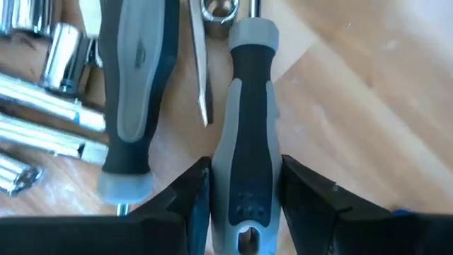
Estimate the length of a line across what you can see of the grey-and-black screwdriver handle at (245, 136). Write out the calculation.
Real size ≈ 8.7 cm
Endpoints: (244, 230), (248, 18)
Size in pixels = sqrt((248 - 244)^2 + (230 - 18)^2) = 212 px
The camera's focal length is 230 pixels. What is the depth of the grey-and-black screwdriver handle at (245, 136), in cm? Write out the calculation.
Distance = focal length * real size / size in pixels = 230 * 8.7 / 212 = 9.4 cm
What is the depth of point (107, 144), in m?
0.111
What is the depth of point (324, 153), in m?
0.118
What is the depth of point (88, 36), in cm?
10.0
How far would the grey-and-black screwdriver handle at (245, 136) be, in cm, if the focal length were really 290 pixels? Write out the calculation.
Distance = focal length * real size / size in pixels = 290 * 8.7 / 212 = 11.9 cm
